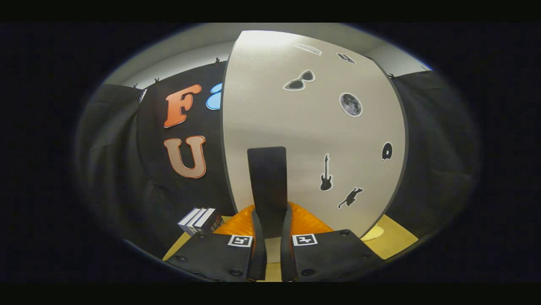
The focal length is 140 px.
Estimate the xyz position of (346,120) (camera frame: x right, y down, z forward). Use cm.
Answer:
(10.6, -6.2, 17.6)

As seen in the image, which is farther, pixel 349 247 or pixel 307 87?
pixel 307 87

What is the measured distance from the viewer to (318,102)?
0.545 feet

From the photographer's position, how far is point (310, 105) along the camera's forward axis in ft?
0.543

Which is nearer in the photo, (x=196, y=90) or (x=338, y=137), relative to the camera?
(x=338, y=137)

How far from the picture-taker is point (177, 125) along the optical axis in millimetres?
791

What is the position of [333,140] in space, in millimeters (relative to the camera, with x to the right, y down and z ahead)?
(83, -28, 179)

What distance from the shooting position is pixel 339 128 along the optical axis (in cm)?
17.7

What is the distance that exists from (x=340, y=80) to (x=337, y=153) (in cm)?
13.1

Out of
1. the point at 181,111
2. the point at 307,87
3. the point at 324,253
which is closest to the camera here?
the point at 324,253

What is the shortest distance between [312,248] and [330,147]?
0.506ft

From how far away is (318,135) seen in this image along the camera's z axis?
175mm

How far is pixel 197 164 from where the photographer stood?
0.758 meters

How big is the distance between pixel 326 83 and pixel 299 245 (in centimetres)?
21.4

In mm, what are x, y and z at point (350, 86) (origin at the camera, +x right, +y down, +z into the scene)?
(121, -130, 166)

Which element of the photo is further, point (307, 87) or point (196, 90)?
point (196, 90)

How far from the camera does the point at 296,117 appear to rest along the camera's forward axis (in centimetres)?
16.6

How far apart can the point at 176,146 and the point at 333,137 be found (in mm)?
954

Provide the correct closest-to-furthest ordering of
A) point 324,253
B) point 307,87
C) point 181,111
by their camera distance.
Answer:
point 324,253 < point 307,87 < point 181,111

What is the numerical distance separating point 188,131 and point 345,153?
92.2cm

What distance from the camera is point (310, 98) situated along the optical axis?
6.44 inches

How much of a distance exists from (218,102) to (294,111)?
835mm

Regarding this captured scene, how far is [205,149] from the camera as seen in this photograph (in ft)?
2.507
